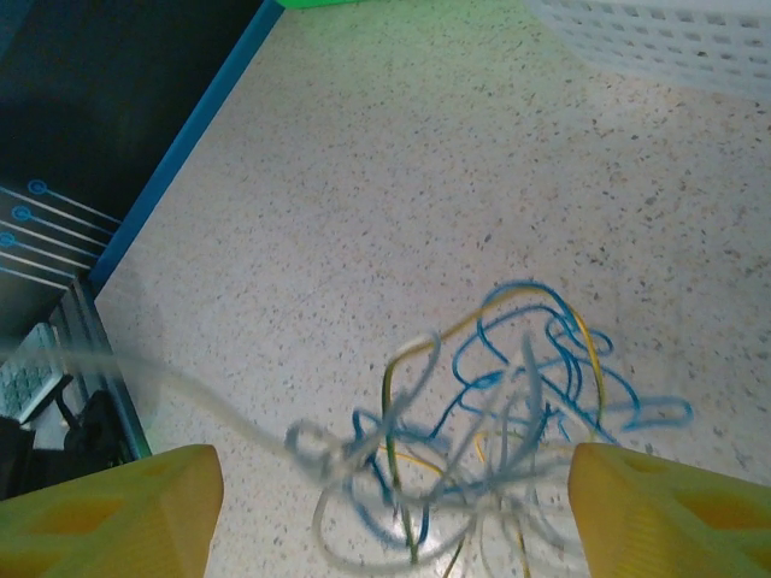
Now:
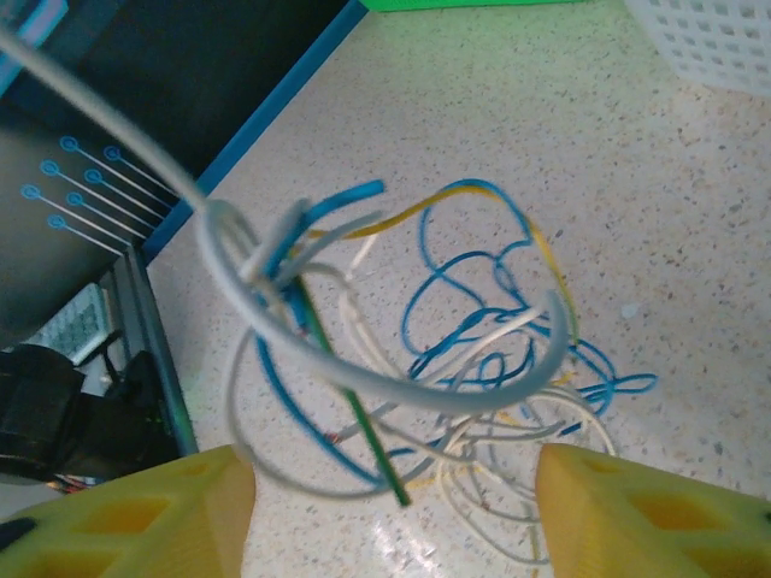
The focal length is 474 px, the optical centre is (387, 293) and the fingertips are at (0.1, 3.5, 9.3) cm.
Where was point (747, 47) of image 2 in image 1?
[640, 41]
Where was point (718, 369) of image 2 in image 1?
[644, 368]
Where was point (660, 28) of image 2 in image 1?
[559, 24]
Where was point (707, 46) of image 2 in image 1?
[605, 40]
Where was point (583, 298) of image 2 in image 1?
[515, 304]
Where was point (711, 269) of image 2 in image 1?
[632, 265]
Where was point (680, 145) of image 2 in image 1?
[595, 137]
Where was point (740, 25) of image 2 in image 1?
[628, 23]
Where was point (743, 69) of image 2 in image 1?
[643, 60]
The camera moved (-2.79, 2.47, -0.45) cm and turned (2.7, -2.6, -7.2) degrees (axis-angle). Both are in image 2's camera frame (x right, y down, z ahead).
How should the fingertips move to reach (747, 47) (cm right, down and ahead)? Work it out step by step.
Match in image 1: (640, 41)
Lens distortion: small
With the camera's turn undone = (640, 41) rotated by (-2.7, 2.6, 7.2) degrees = (691, 97)
Shift in x = 691 - 747 = -56 px
Pixels from centre = 691 - 387 = 304 px
Depth = (focal length * move right - pixels from centre * move ahead) / shift = (474 * (-2.79) - 304 * (-0.45)) / (-56) = (-1322.46 - (-136.8)) / (-56) = -1185.66 / (-56) = 21.2 cm
Right of the camera: about 16.4 cm
Down from the camera: about -11.2 cm
Offset = (right, down, depth) - fingertips = (16.4, -11.2, 21.2) - (0.1, 3.5, 9.3) = (16.3, -14.7, 11.9) cm
Between the fingers? no
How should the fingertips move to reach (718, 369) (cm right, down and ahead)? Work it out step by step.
Match in image 1: (644, 368)
Lens distortion: small
With the camera's turn undone = (644, 368) rotated by (-2.7, 2.6, 7.2) degrees = (662, 428)
Shift in y = 428 - 369 = 59 px
Pixels from centre = 428 - 293 = 135 px
Depth = (focal length * move down - pixels from centre * move ahead) / shift = (474 * 2.47 - 135 * (-0.45)) / 59 = (1170.78 - (-60.75)) / 59 = 1231.53 / 59 = 20.9 cm
Right of the camera: about 14.9 cm
Down from the camera: about 3.4 cm
Offset = (right, down, depth) - fingertips = (14.9, 3.4, 20.9) - (0.1, 3.5, 9.3) = (14.8, -0.1, 11.6) cm
Between the fingers? no
